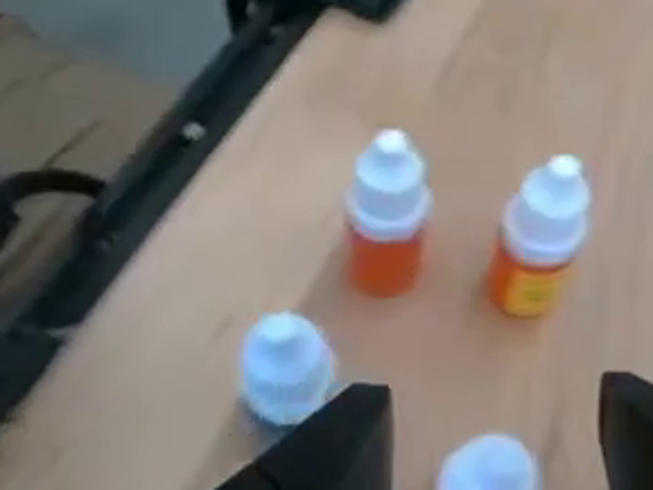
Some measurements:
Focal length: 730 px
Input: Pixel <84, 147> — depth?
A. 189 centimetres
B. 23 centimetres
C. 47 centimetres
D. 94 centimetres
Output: C. 47 centimetres
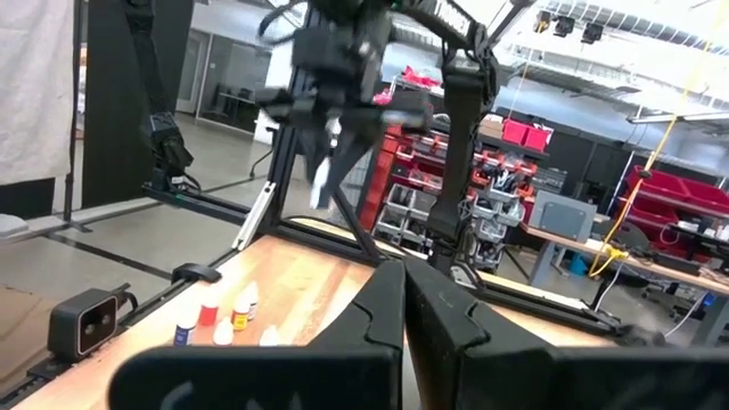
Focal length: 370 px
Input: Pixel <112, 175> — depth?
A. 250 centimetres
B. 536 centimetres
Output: A. 250 centimetres
